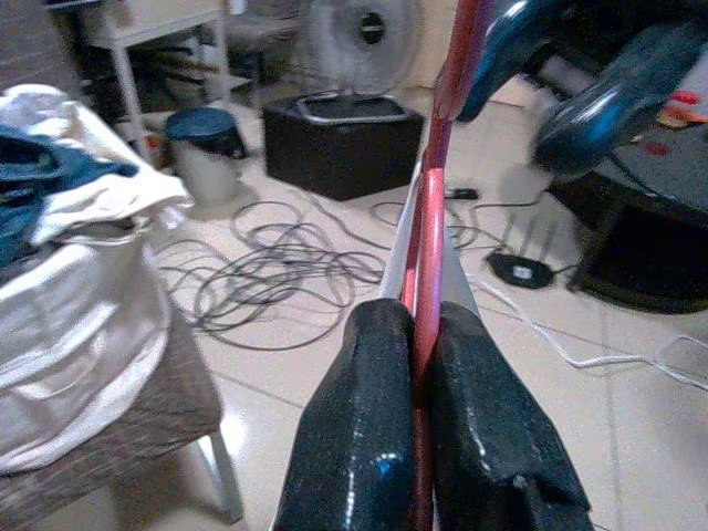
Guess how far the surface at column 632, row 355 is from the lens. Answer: about 53 inches
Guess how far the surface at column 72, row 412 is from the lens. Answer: about 21 inches
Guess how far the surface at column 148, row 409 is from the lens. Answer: about 24 inches
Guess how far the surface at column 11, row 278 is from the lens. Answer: about 16 inches
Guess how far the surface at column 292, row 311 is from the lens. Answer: about 50 inches
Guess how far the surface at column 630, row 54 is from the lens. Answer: about 5 inches
